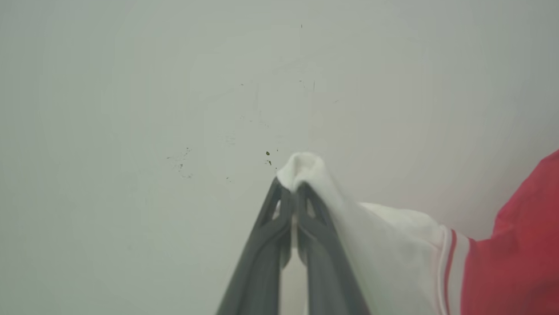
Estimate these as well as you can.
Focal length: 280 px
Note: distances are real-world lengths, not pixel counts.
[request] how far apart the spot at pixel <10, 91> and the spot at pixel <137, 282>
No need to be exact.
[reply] 27cm
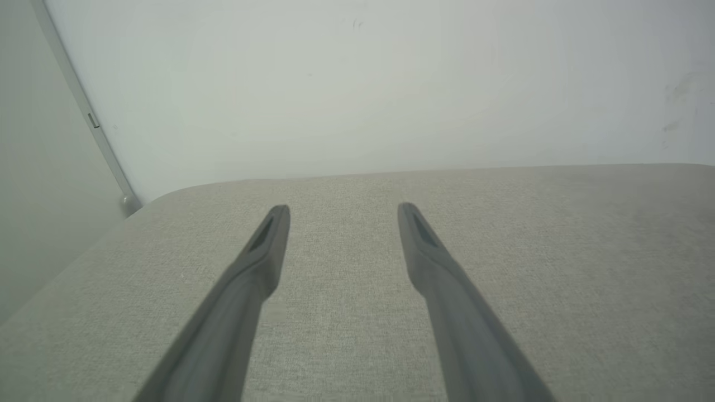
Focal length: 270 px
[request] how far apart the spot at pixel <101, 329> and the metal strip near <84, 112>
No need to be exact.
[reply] 65cm
